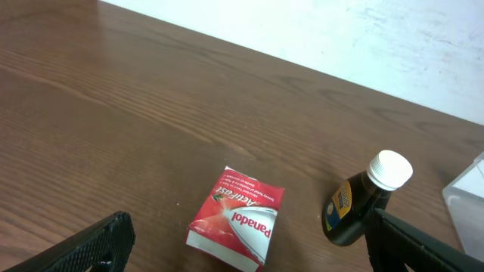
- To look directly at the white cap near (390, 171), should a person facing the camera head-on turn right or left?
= left
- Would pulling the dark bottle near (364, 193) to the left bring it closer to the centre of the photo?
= yes
